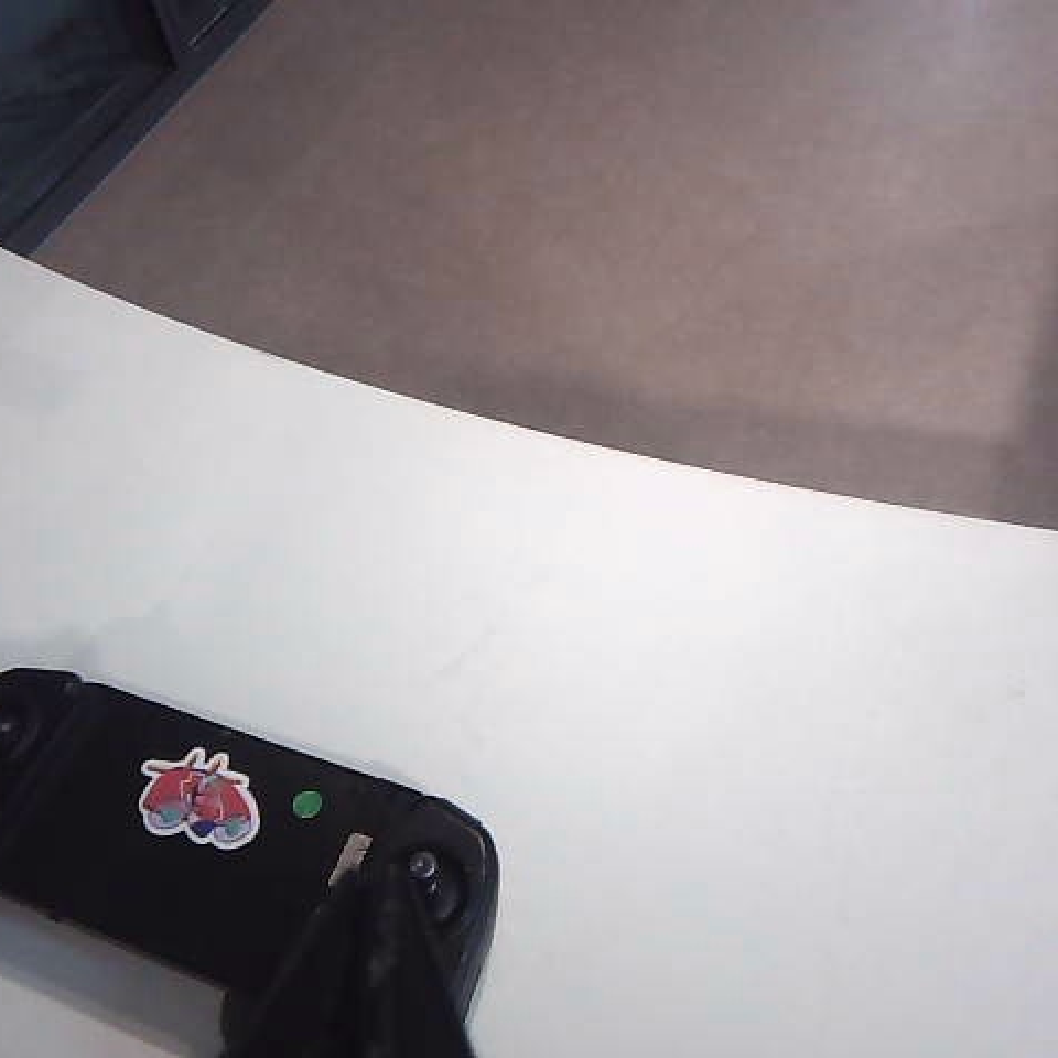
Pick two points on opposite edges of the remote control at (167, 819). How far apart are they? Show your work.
Physical size ~ 8.5 cm
Opposite edges: (150, 957), (181, 712)
Size in the image = sqrt((181 - 150)**2 + (957 - 712)**2) = 247 px
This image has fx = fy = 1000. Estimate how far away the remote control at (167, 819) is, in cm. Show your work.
Distance = focal length * physical size / size in the image = 1000 * 8.5 / 247 = 34.4 cm
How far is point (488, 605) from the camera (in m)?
0.418
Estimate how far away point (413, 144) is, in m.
1.789
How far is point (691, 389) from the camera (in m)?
1.418
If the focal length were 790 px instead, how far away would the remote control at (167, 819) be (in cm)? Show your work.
Distance = focal length * physical size / size in the image = 790 * 8.5 / 247 = 27.2 cm
